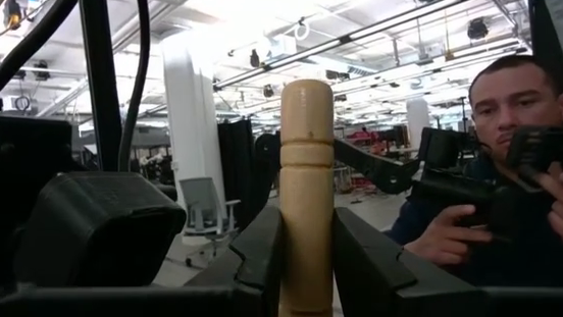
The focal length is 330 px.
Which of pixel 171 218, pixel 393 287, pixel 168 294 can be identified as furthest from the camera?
pixel 171 218

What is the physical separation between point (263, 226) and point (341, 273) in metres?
0.024

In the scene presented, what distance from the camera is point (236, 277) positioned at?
6.2cm

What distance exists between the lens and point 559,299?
0.117ft

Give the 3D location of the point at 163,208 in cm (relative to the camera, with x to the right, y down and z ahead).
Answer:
(-5.1, 2.2, 14.2)

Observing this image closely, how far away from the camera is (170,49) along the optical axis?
12.397 feet

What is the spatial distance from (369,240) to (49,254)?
12.1 centimetres

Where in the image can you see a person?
(518, 180)

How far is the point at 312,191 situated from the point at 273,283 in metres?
0.034

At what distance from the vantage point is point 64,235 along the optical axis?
0.121 m

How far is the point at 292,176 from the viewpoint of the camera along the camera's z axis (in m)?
0.099

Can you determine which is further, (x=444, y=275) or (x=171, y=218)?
(x=171, y=218)

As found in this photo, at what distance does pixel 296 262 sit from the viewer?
95 mm

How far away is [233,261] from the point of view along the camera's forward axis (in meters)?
0.068

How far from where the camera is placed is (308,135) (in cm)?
9.8

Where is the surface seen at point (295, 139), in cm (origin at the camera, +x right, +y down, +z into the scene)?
(0.4, -0.6, 10.0)

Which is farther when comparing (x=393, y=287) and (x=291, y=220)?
(x=291, y=220)

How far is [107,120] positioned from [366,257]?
584 mm
